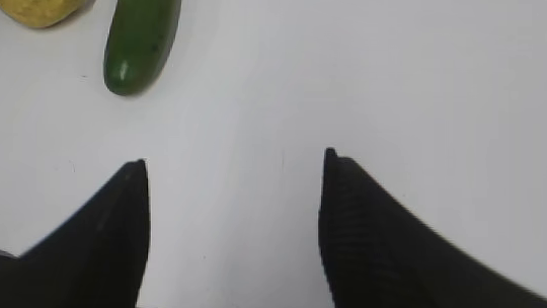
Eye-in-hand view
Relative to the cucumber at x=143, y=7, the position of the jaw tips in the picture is lower.
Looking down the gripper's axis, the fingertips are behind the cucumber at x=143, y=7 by 0.295 meters.
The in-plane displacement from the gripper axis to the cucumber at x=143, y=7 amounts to 0.070 meters to the left and 0.033 meters down.
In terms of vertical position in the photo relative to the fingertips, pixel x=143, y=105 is further up.
